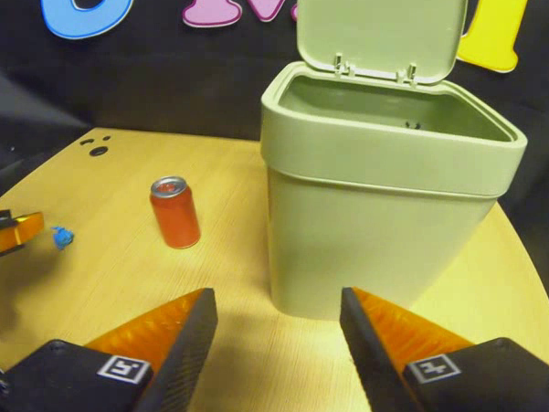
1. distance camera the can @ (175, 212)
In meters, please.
0.398m.
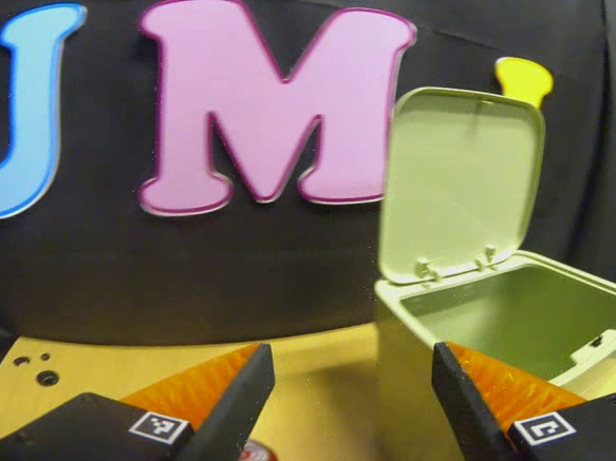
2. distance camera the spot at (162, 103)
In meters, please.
0.363m.
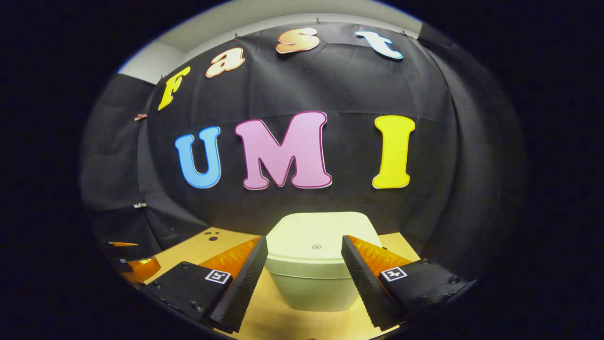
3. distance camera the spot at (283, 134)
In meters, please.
0.509m.
